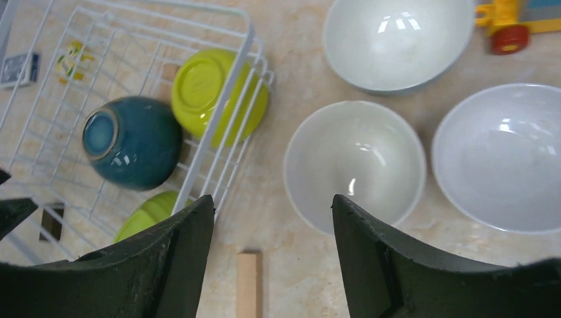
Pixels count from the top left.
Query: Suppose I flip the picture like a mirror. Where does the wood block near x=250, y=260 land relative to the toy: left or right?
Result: right
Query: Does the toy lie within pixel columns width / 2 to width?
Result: yes
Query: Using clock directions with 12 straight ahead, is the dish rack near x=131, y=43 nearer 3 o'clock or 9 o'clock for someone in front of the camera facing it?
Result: 3 o'clock
